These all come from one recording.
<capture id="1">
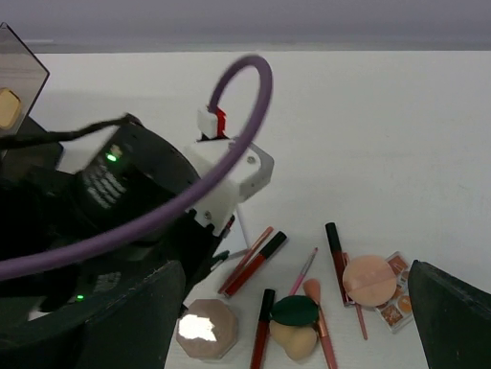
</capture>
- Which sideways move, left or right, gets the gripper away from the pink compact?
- left
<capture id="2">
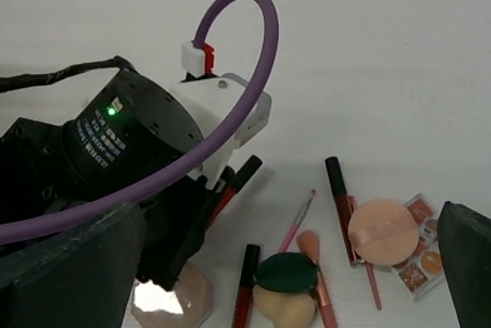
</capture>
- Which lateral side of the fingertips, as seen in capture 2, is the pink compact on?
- right
